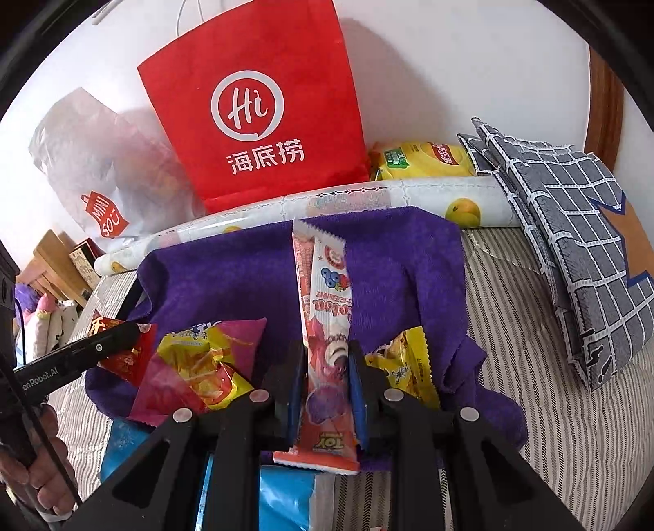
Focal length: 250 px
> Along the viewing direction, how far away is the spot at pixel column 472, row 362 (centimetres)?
12
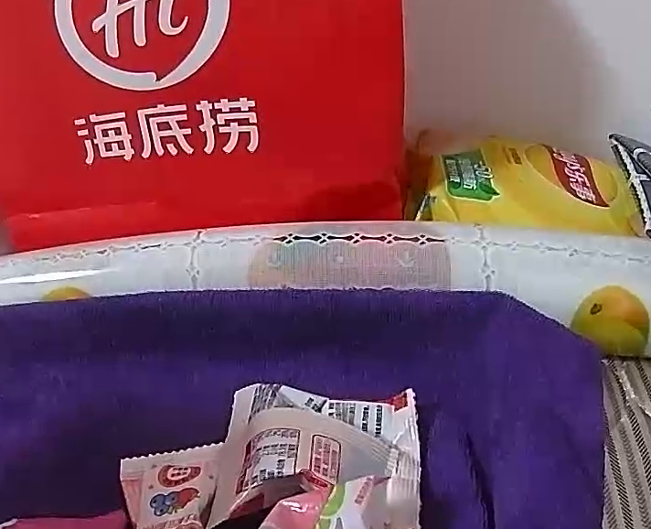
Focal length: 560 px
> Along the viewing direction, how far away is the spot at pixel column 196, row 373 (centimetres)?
23
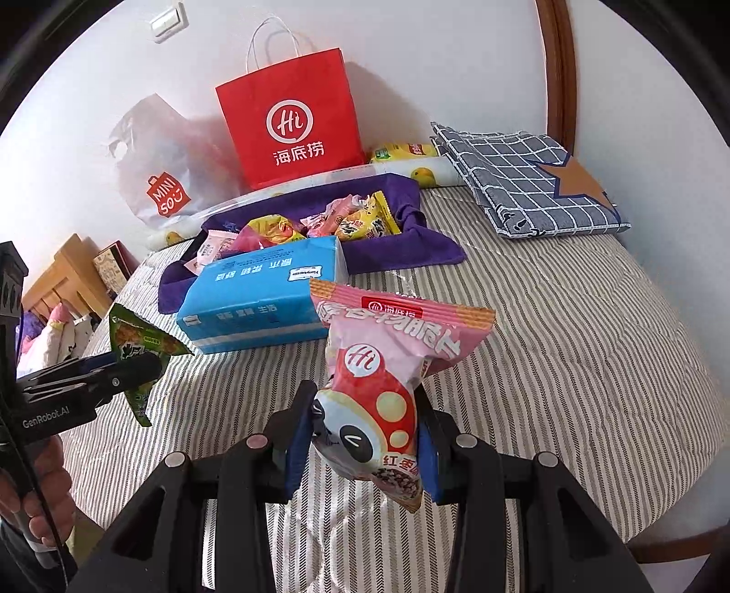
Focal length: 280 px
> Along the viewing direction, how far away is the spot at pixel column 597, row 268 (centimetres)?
25
